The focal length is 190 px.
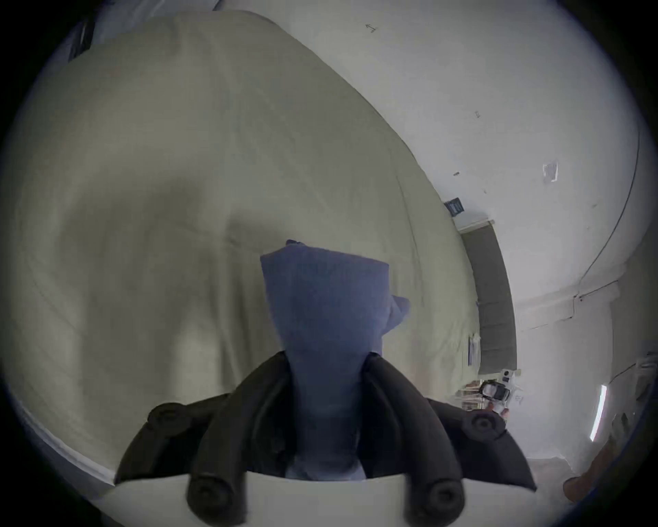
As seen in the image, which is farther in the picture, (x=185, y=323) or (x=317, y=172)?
(x=317, y=172)

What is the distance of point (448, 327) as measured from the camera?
0.556 m

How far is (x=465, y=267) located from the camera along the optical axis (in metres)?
1.108

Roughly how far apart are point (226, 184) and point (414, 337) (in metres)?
0.396

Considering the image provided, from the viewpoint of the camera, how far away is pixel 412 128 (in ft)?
2.606

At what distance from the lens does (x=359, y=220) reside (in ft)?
0.971

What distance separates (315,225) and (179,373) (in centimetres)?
20.1

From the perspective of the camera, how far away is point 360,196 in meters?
0.318

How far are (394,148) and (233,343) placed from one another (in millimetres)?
781

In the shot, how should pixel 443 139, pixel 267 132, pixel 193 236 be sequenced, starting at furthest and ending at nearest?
pixel 443 139 > pixel 267 132 > pixel 193 236

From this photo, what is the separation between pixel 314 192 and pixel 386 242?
0.169m

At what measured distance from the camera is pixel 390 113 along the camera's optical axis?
745mm

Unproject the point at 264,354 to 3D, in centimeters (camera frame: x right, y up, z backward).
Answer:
(-5.5, -7.6, -14.8)

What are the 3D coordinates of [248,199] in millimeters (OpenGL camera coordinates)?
(-78, 63, -171)

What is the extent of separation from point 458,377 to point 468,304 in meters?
0.514

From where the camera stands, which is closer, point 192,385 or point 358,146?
point 192,385

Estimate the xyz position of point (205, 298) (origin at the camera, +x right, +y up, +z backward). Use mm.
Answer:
(-94, -26, -128)

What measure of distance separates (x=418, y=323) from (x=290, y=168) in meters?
0.373

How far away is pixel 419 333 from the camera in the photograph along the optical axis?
369 millimetres

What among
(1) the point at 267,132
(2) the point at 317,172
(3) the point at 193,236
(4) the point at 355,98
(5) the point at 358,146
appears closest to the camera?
(3) the point at 193,236

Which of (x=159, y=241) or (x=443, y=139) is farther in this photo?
(x=443, y=139)

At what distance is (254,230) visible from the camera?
0.170m

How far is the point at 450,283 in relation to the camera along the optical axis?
2.238 feet
